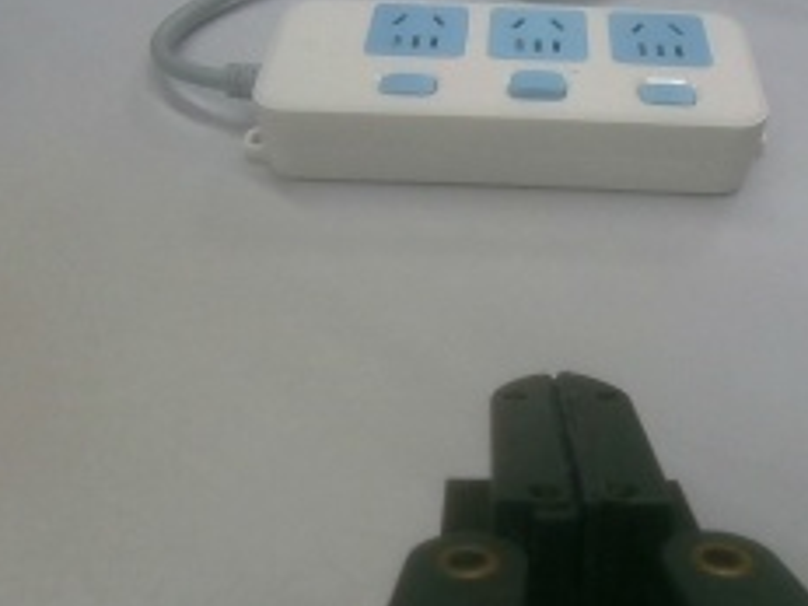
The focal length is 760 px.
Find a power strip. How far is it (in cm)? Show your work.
Location: (410, 92)
Endpoints: (255, 85), (765, 104)
Size in pixels = √((765 - 255)² + (104 - 85)²) = 510 px
True size ≈ 16.5 cm
Distance from the camera = focal length × true size / size in pixels = 760 × 16.5 / 510 = 24.6 cm
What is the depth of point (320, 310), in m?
0.228
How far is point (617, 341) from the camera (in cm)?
22.2
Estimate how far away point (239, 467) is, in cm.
19.5
